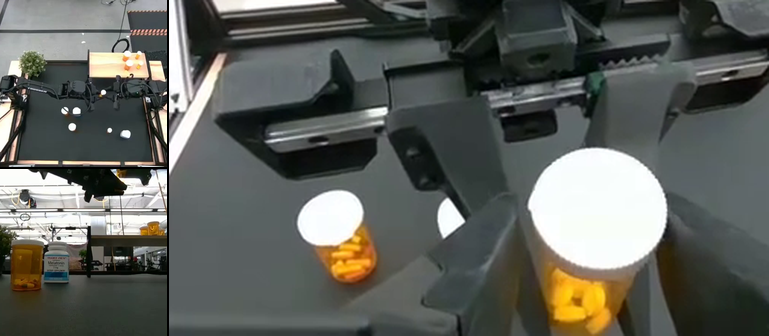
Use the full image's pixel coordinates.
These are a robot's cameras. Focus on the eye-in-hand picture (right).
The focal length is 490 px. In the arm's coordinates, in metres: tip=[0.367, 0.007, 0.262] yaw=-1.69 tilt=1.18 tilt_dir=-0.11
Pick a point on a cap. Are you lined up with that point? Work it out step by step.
Cap: at (596, 207)
Going straight down, the gripper lands at: (585, 210)
Offset right in the image ≈ 0.002 m
Offset up in the image ≈ -0.008 m
Image right, in the arm's axes = (cos(yaw), sin(yaw)) = (cos(-1.69), sin(-1.69)) = (-0.119, -0.993)
Image up, in the arm's axes = (-sin(yaw), cos(yaw)) = (0.993, -0.119)
Move = offset right × image right + offset up × image up = 0.002 × (-0.119, -0.993) + (-0.008) × (0.993, -0.119) = (-0.008, -0.001) m
Target = tip + move = (0.367, 0.007) + (-0.008, -0.001) = (0.359, 0.006) m
Length of the move = √((-0.008)² + (-0.001)²) = 0.008 m
Lined up (within 0.02 m)? 0.008 < 0.02, so yes
